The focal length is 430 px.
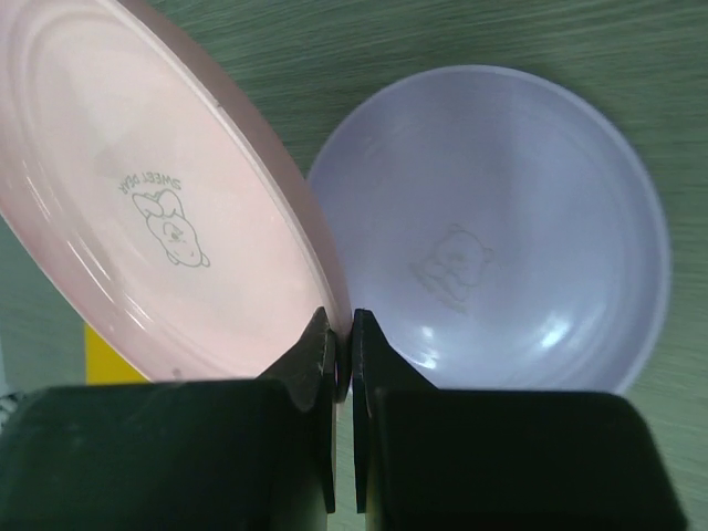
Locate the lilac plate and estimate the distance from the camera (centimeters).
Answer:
[498, 232], 22.4 centimeters

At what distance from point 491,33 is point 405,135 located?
69 millimetres

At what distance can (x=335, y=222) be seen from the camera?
26.9cm

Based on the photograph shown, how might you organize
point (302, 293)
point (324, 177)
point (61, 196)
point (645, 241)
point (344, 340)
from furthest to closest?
point (324, 177)
point (61, 196)
point (645, 241)
point (302, 293)
point (344, 340)

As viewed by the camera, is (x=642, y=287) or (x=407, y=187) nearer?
(x=642, y=287)

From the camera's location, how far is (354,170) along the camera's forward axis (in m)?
0.254

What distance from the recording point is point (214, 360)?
0.715 feet

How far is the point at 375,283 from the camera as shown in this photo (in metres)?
0.266

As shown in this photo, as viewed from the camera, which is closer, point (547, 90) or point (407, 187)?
point (547, 90)

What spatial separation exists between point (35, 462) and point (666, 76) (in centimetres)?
24.8

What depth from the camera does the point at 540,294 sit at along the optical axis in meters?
0.220

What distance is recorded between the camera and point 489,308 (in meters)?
0.234

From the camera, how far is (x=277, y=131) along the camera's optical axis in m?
0.314

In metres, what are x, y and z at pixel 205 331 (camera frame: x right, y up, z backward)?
(-0.074, -0.032, -0.212)

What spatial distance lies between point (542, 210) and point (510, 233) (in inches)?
0.75

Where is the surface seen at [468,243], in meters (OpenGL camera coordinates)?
(0.061, 0.011, -0.233)

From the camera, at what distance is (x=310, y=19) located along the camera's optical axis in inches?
11.18

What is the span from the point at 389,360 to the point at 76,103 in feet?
0.512
